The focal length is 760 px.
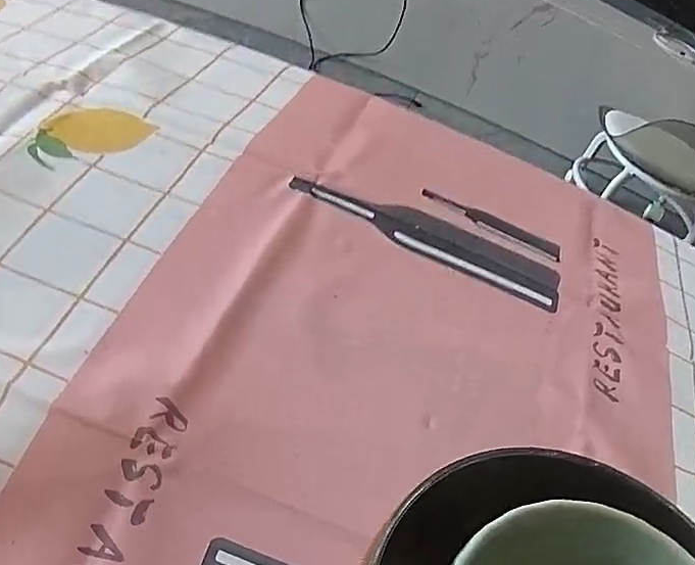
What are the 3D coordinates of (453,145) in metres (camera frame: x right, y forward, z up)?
(0.075, 0.551, 0.101)

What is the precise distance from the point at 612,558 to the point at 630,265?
1.206 ft

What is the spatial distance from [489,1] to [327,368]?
125.6cm

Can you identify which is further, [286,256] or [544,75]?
[544,75]

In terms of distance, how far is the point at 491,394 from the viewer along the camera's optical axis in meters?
0.36

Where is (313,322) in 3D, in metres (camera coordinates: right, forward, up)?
(-0.016, 0.366, -0.019)

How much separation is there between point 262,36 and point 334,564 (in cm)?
144.0

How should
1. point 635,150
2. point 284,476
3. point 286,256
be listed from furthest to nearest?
point 635,150 > point 286,256 > point 284,476

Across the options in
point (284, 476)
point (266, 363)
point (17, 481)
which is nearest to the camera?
point (17, 481)

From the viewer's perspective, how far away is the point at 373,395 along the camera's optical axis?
34.2 cm

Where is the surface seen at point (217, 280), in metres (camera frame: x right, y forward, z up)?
(-0.063, 0.370, 0.002)

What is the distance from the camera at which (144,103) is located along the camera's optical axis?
1.549ft

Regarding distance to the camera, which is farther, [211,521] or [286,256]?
[286,256]

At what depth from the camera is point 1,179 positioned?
382 mm

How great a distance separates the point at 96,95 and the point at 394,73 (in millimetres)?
1155

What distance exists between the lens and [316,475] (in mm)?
299

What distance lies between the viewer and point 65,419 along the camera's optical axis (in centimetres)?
28.4

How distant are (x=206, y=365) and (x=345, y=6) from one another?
131.6cm

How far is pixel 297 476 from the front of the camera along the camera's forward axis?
11.68 inches

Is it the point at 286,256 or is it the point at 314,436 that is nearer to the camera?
the point at 314,436

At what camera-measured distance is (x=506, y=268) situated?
44.8 cm

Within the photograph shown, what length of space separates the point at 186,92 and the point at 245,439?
28.2 centimetres

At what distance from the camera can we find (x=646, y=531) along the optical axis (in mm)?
177
